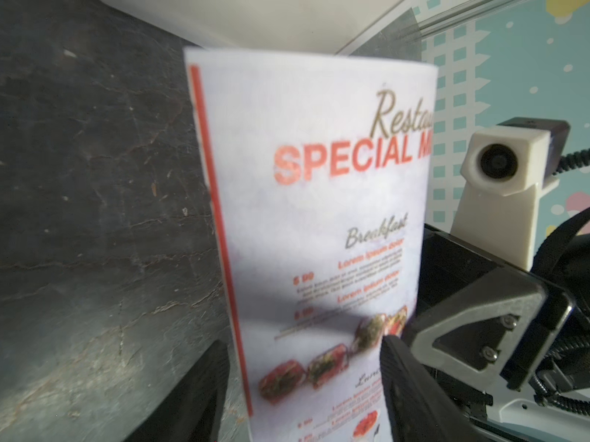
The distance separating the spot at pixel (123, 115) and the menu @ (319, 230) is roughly 5.0 inches.
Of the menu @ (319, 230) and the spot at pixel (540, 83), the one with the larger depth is the spot at pixel (540, 83).
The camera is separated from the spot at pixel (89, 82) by 4.8 inches.
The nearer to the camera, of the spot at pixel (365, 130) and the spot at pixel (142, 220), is the spot at pixel (365, 130).
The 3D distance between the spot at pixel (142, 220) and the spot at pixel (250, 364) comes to 4.1 inches.
